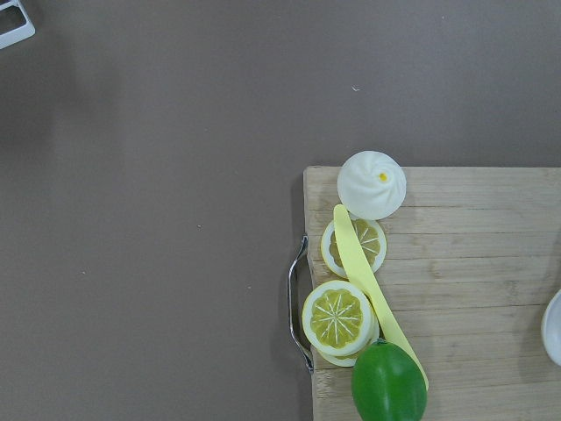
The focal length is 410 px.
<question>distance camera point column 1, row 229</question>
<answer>0.338 meters</answer>
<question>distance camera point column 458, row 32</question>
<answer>0.433 meters</answer>
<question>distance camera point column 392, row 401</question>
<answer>0.298 meters</answer>
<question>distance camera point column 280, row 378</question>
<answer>0.347 meters</answer>
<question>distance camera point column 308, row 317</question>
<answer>0.328 meters</answer>
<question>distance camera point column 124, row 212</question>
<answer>0.354 meters</answer>
